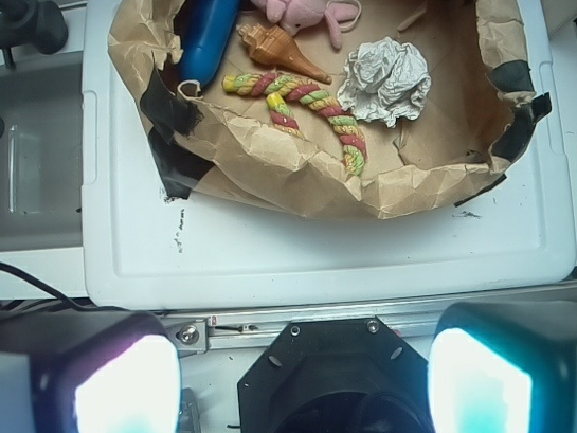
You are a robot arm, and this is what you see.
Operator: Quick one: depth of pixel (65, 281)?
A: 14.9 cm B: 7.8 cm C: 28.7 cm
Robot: C: 28.7 cm
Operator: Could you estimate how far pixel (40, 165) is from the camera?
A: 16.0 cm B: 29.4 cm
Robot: B: 29.4 cm
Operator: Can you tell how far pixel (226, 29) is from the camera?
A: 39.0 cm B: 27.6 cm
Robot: B: 27.6 cm
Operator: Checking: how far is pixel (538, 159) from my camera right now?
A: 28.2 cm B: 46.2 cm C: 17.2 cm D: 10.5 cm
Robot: A: 28.2 cm
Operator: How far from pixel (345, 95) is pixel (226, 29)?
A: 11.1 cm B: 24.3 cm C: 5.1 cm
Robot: A: 11.1 cm
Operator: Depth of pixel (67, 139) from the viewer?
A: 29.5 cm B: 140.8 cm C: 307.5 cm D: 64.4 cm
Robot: A: 29.5 cm
